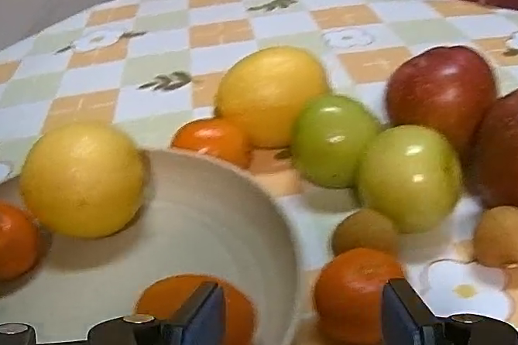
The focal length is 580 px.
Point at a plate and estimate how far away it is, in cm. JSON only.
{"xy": [207, 218], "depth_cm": 26.9}
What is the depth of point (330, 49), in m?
0.444
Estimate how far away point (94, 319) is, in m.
0.223
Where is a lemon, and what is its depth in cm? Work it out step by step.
Location: (262, 93)
Edges: (242, 128), (301, 49)
Span in pixels = √((301 - 242)² + (128 - 49)²) = 99 px
True span ≈ 5.4 cm
Depth = focal length × true span / span in pixels = 580 × 5.4 / 99 = 31.6 cm
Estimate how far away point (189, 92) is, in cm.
40.2
